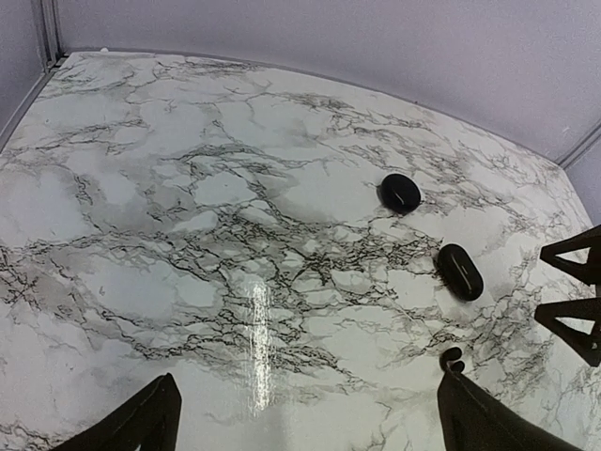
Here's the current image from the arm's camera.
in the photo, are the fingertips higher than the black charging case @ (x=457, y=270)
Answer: No.
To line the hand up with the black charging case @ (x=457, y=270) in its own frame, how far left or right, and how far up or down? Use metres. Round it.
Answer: Right by 0.16 m and down by 0.07 m.
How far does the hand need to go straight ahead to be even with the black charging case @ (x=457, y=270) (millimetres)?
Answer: Roughly 196 mm.
